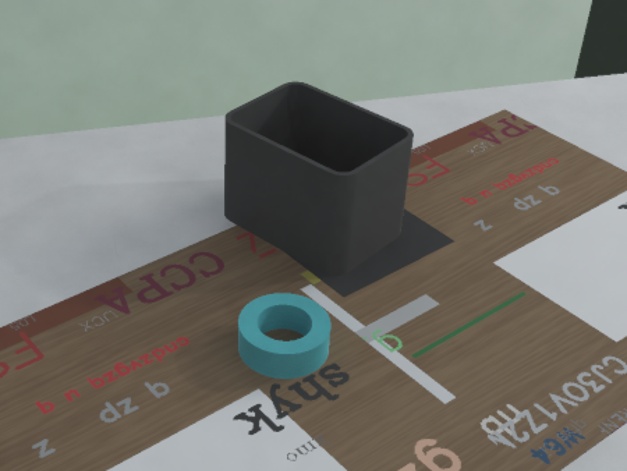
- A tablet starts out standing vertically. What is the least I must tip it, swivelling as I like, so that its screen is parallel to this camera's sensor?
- 36 degrees
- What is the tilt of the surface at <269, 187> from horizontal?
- 90 degrees
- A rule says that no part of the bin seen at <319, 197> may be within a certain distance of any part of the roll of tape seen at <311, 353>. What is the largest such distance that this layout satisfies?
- 4.8 cm
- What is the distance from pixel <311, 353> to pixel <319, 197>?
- 10.5 cm
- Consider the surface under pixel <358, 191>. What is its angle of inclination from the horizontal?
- 90 degrees
